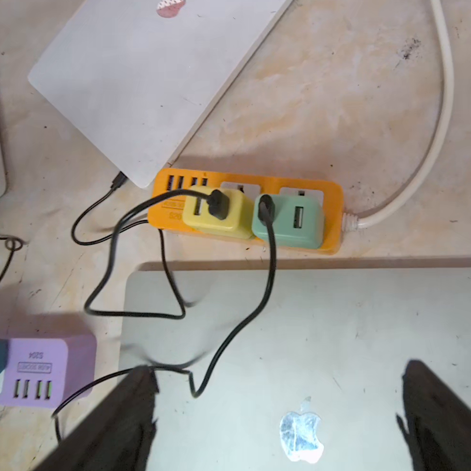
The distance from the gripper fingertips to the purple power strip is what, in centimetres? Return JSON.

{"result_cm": 25.8}

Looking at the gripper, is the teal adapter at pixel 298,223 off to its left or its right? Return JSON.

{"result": "right"}

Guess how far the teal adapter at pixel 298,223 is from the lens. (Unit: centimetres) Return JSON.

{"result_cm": 19.6}

